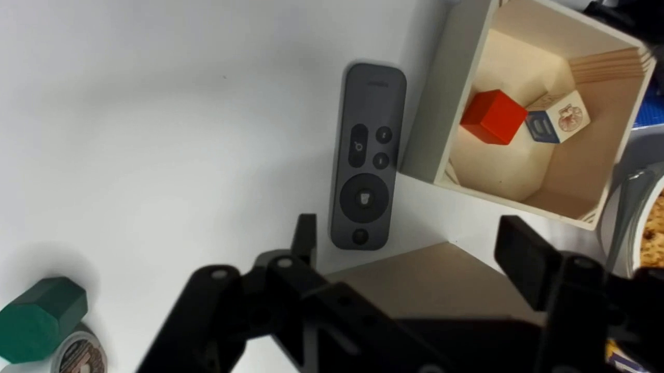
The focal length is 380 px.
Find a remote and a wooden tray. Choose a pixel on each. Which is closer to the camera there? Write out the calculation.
Remote: pixel (369, 113), depth ≈ 28.2 cm
Wooden tray: pixel (443, 103), depth ≈ 25.5 cm
Comparison: 25.5 < 28.2
Closer: wooden tray
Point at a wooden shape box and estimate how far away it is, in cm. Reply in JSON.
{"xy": [436, 274], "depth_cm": 26.2}
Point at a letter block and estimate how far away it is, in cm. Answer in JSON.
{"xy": [565, 116], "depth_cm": 28.5}
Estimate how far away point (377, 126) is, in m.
0.28
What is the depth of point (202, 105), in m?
0.27
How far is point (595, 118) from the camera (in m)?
0.29
